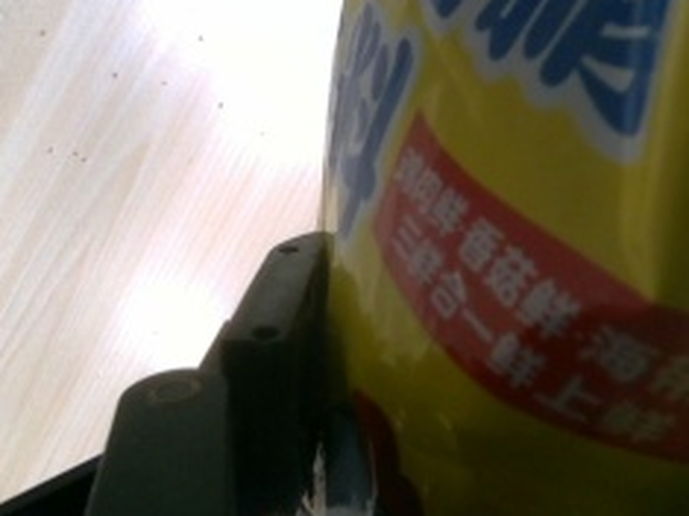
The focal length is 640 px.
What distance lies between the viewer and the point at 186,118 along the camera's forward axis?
285 mm

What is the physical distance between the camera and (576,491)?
5.7cm

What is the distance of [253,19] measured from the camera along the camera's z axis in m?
0.287

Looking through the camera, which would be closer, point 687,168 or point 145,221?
point 687,168

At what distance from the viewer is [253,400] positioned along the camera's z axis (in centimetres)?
7.7

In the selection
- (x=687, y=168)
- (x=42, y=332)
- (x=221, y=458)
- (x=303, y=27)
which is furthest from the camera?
(x=303, y=27)

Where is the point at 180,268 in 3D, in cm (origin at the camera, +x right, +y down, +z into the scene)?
(-8.7, 0.5, 35.3)

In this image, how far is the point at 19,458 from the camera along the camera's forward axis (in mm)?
319

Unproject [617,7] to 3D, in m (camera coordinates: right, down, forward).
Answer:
(0.020, -0.018, 0.043)

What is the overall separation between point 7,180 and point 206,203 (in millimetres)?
128

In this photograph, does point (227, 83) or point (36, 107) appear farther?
point (227, 83)

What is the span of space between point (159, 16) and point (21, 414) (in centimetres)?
18.7

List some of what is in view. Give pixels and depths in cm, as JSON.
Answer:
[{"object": "yellow bag", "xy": [664, 180], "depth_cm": 4.3}]

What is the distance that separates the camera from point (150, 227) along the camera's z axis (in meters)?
0.308

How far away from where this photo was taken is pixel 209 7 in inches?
10.15

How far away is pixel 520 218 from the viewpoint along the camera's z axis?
0.052 m

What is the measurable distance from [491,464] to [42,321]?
0.257 metres

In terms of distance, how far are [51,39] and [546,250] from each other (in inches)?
7.75
